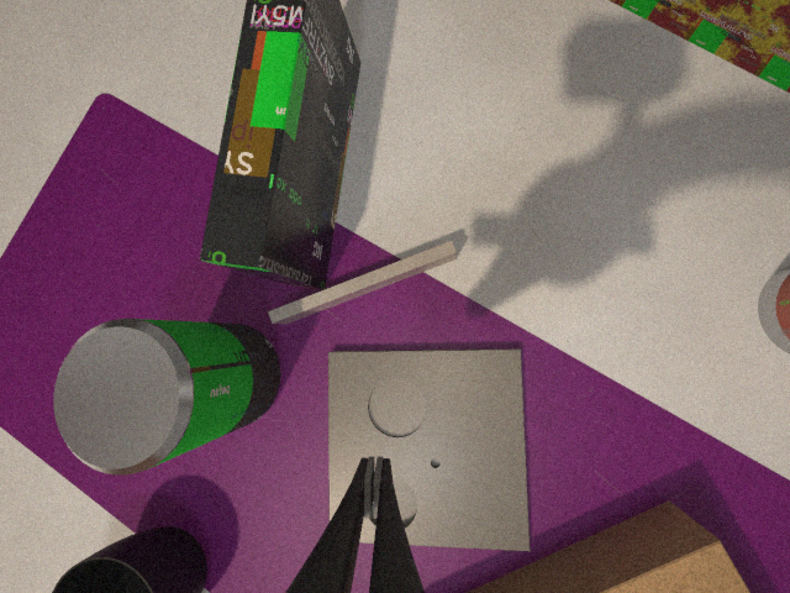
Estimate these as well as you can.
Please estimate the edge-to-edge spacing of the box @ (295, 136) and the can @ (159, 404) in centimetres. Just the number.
3.7

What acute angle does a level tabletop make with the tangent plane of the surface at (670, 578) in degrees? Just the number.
0

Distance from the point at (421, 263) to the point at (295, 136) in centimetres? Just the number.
10.6

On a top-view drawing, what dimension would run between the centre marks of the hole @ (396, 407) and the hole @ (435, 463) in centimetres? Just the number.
4.3

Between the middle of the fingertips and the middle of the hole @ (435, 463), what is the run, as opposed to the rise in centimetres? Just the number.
3.5

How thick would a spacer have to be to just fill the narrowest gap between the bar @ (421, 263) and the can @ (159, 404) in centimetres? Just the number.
1.6

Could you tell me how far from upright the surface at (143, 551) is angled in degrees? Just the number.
2

